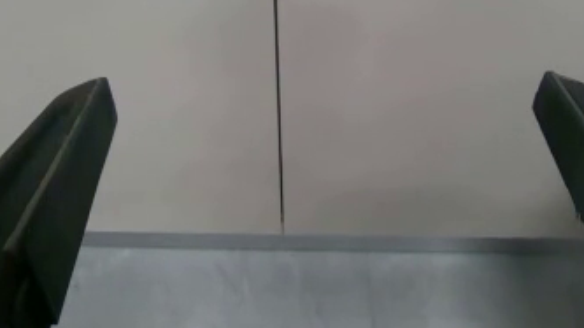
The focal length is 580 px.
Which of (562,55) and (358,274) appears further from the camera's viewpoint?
(358,274)

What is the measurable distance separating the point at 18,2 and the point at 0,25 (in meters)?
0.039

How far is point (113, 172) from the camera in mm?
719

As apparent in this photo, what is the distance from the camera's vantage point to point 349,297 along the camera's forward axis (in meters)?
0.811

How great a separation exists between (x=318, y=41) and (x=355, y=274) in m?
0.393

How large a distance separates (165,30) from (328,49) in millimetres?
162

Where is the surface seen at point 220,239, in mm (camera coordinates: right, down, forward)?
(-103, 106, 832)

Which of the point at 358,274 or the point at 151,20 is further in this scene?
the point at 358,274

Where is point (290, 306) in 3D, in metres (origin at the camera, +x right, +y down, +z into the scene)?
(-0.003, 0.193, 0.802)

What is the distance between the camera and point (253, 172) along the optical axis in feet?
2.308

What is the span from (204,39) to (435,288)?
487mm

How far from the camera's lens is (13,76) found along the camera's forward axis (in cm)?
61.0

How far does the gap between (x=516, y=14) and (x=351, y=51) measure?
15.6 centimetres

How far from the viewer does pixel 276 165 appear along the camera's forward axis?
69.6 centimetres

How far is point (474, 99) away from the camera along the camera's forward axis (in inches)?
23.30

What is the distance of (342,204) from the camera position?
734mm

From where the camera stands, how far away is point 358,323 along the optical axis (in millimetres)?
789

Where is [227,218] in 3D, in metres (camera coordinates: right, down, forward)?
(-0.087, 0.071, 0.775)

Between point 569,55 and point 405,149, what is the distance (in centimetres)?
19.5

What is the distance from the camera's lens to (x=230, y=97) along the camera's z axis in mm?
616

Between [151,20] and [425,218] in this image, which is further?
[425,218]
